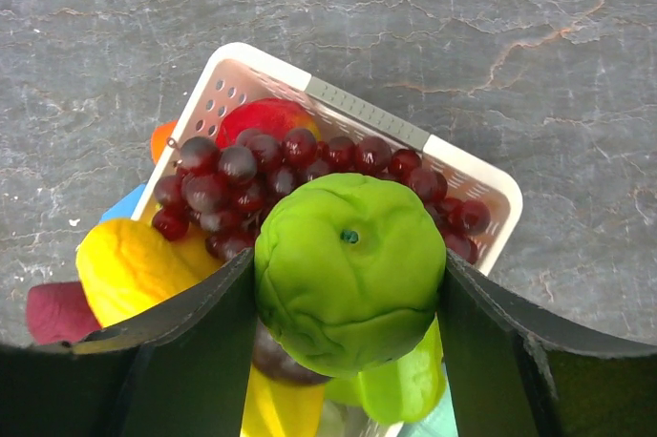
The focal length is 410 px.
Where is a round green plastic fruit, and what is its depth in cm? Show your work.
Pixel: (350, 246)
Edge pixels: (350, 174), (350, 375)
Size in the image = 375 - 174 = 201 px
Real size: about 6.2 cm
Distance from the camera = focal length * real size / size in the image = 410 * 6.2 / 201 = 12.6 cm
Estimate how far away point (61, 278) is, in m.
0.37
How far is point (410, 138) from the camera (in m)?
0.24
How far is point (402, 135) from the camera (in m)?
0.24
